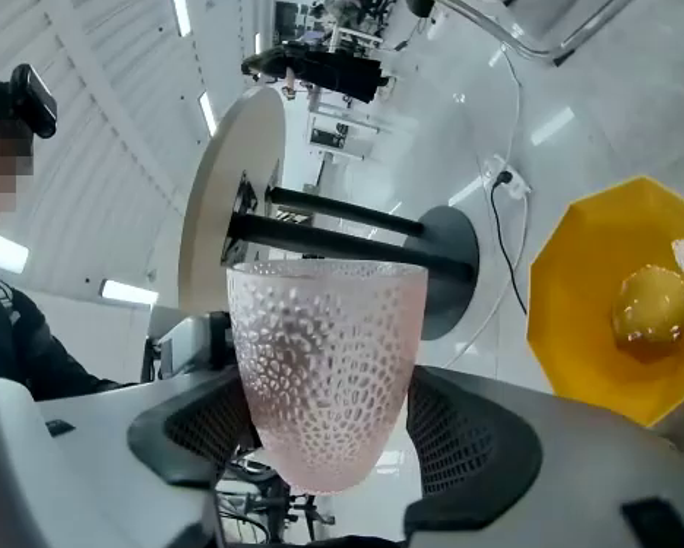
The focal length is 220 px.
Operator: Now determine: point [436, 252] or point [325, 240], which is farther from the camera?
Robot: Point [436, 252]
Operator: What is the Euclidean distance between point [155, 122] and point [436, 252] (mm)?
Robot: ~3830 mm
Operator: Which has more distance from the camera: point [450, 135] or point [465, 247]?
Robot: Point [450, 135]
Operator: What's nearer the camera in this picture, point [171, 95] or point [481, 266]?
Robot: Point [481, 266]
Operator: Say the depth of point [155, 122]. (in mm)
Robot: ~2066 mm
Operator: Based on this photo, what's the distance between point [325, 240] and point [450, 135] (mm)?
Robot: ~811 mm
